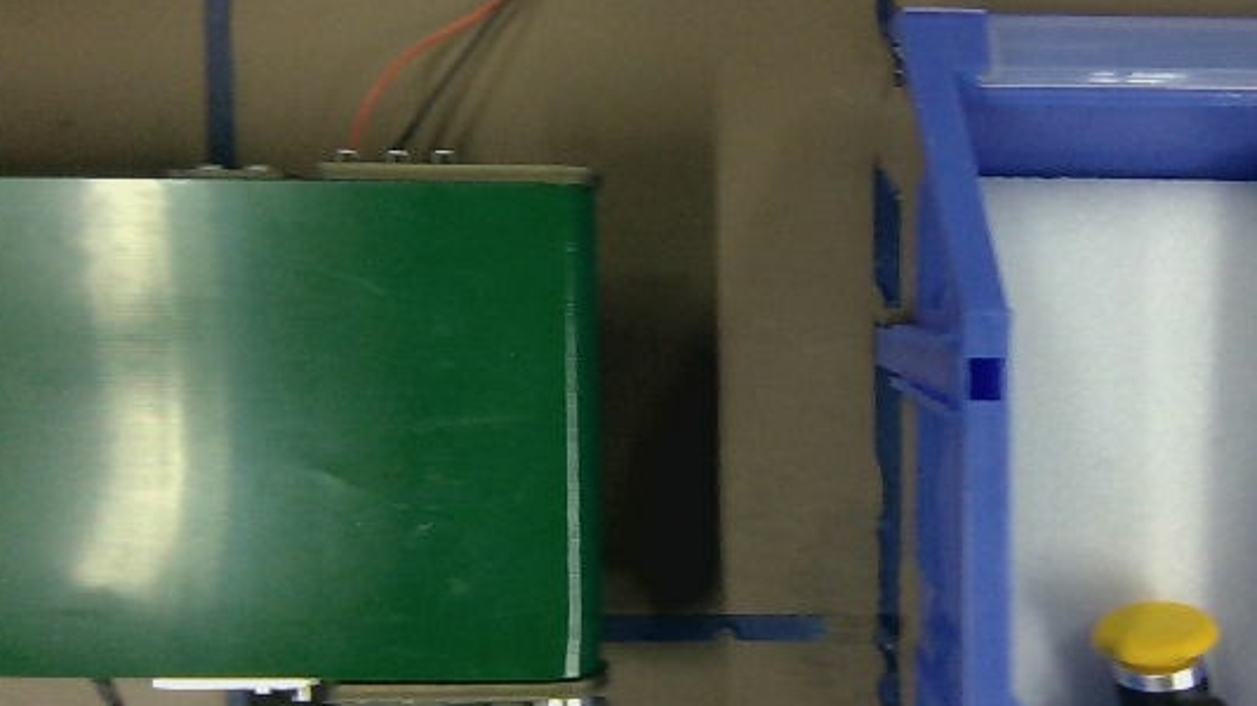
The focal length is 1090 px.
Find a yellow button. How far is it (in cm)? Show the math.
Position in the image: (1152, 638)
Endpoints: (1093, 637), (1220, 637)
Size in the image = 1220 - 1093 = 127 px
Actual size: about 3.9 cm
Depth = focal length * actual size / size in the image = 1090 * 3.9 / 127 = 33.5 cm
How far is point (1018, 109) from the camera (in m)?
0.34
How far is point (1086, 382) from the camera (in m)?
0.37
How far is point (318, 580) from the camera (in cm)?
33.3
